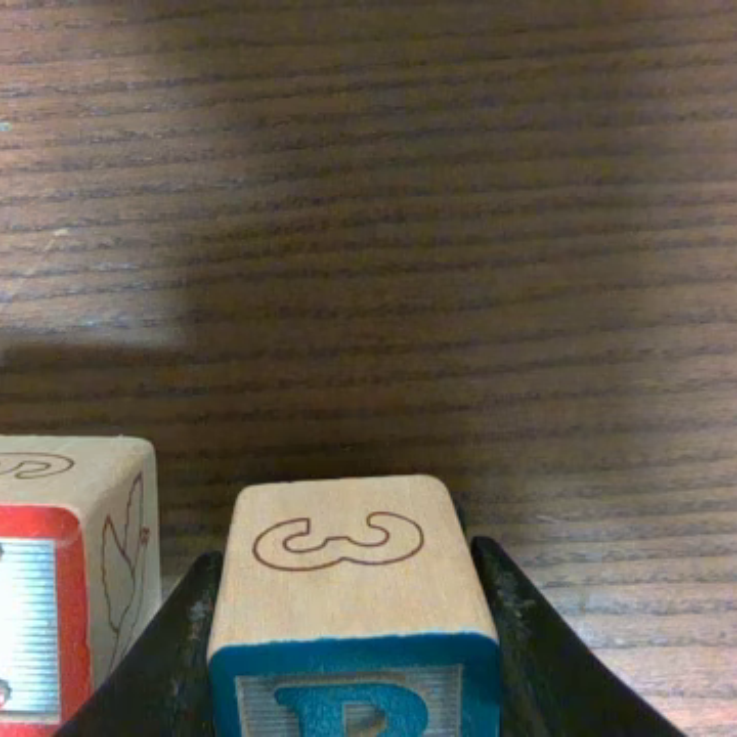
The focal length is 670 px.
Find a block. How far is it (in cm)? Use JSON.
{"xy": [355, 643], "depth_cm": 6.7}
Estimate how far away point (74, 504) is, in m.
0.07
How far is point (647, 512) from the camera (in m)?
0.10
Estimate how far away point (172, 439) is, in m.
0.10
